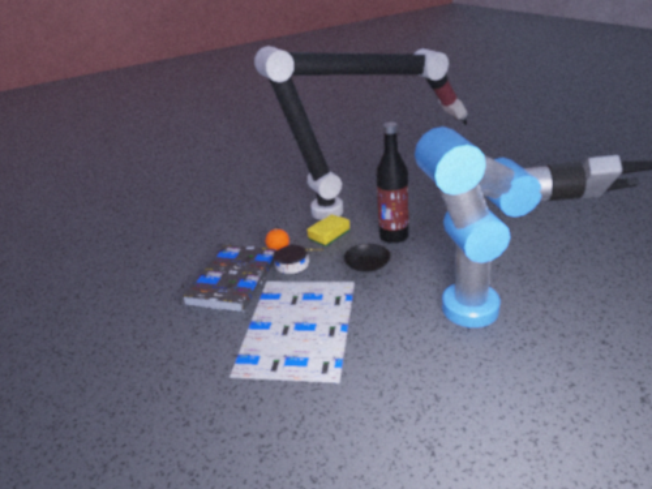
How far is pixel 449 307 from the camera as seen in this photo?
101.0 cm

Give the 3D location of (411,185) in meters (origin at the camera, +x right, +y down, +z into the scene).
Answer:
(0.261, -0.180, 1.537)

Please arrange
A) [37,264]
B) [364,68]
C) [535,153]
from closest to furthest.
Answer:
1. [364,68]
2. [37,264]
3. [535,153]

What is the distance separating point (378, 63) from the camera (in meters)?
1.26

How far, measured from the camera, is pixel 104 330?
110.3 cm

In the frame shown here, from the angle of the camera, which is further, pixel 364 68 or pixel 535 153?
pixel 535 153

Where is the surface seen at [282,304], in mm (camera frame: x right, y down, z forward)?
(-98, 134, 1119)

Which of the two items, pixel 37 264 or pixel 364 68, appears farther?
pixel 37 264

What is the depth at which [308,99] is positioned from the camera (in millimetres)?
2399

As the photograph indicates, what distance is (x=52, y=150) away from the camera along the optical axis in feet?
7.13

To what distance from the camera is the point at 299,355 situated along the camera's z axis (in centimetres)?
98.3

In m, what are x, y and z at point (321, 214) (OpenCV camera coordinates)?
(-0.013, -0.084, 1.401)

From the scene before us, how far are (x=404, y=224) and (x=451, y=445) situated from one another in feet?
1.95

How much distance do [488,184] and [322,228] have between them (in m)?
0.52

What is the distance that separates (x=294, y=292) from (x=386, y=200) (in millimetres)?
317

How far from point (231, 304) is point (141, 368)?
0.23 metres

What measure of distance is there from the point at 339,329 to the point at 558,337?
416mm

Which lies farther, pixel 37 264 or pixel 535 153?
pixel 535 153

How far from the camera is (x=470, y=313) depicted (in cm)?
98.5

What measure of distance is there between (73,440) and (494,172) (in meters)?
0.87

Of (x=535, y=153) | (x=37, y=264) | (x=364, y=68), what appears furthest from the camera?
(x=535, y=153)

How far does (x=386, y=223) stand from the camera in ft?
4.12

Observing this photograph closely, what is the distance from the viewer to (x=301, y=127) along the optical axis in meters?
1.26
